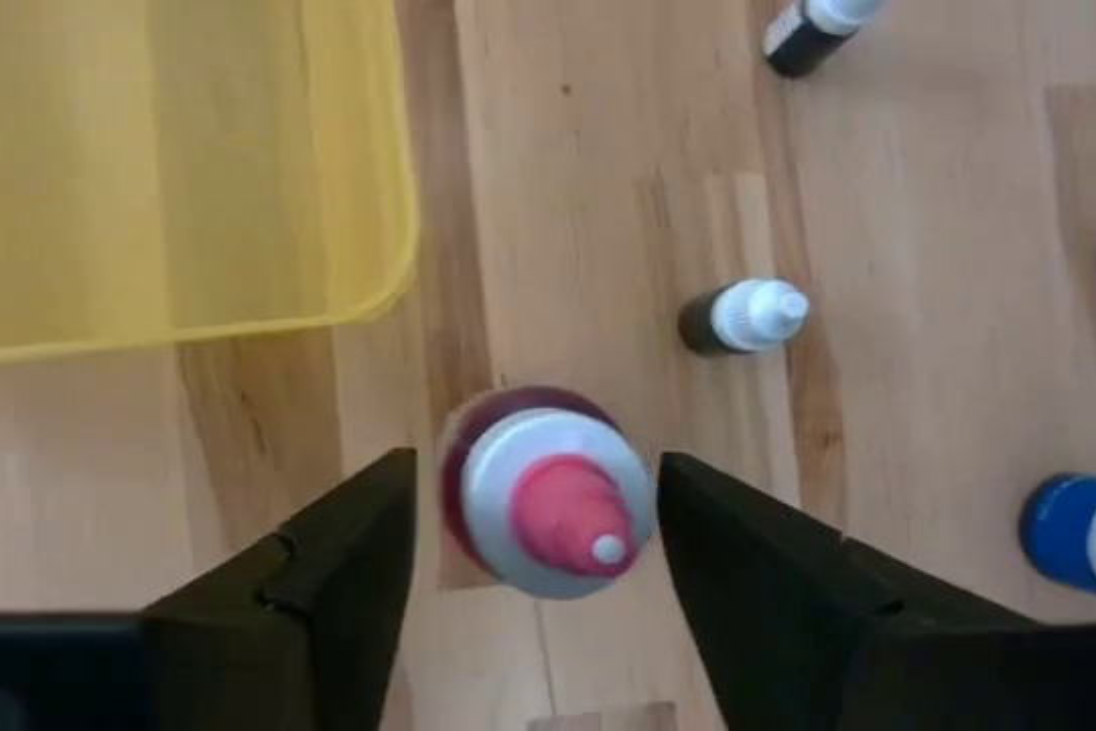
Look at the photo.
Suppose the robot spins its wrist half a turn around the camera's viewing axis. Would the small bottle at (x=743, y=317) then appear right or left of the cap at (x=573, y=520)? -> left
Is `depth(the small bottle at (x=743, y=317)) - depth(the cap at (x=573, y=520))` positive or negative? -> positive
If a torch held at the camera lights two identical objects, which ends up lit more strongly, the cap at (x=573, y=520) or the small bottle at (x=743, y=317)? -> the cap
